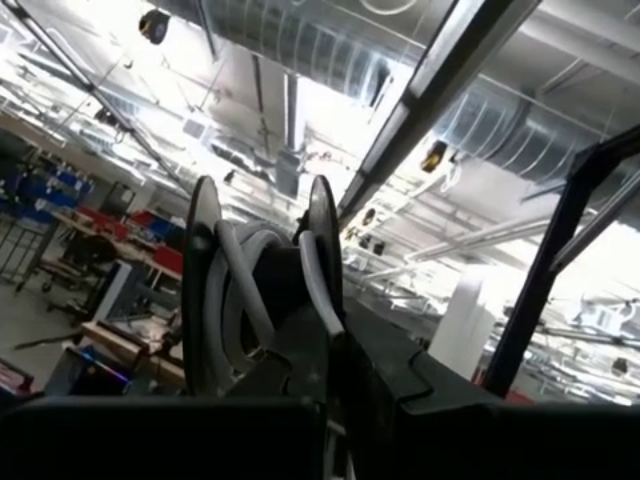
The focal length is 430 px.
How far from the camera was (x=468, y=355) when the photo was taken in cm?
492.5

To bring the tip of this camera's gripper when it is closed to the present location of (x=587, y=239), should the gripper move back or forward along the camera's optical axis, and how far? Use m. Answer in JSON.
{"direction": "forward", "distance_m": 0.609}

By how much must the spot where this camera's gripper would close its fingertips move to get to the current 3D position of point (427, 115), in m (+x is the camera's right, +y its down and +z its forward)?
(0.469, -0.573, 1.842)

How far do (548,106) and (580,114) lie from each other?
178 millimetres

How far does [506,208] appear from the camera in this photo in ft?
12.628

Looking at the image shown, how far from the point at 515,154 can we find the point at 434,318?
10.412 ft

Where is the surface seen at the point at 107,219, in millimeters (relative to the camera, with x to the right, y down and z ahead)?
(-2423, -234, 4756)

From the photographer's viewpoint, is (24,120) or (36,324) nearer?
(36,324)

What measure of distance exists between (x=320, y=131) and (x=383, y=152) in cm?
161.5

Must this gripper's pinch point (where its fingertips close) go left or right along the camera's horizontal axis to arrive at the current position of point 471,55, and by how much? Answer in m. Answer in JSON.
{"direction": "right", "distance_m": 0.496}

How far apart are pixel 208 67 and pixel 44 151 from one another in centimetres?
237.3

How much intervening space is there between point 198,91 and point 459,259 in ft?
11.538

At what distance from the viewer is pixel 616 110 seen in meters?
2.421

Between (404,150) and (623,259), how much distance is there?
2.269 m

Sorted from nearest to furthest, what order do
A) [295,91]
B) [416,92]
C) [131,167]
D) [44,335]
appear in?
[416,92], [295,91], [44,335], [131,167]

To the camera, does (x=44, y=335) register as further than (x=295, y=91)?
Yes

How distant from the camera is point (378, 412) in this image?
2.78 inches

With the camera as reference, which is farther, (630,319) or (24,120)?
(24,120)

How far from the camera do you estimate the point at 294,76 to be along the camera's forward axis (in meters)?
3.273

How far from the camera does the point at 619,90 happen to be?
2293 mm

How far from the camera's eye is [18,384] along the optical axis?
1926mm

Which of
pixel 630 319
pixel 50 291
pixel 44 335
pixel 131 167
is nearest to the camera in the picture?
pixel 44 335

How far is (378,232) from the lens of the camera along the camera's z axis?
5.411m

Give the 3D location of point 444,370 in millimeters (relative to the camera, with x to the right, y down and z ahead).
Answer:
(20, 21, 69)

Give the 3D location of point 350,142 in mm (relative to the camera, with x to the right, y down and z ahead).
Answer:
(263, -881, 3928)

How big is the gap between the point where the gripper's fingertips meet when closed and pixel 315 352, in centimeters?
3.6

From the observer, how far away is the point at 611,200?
2.243 feet
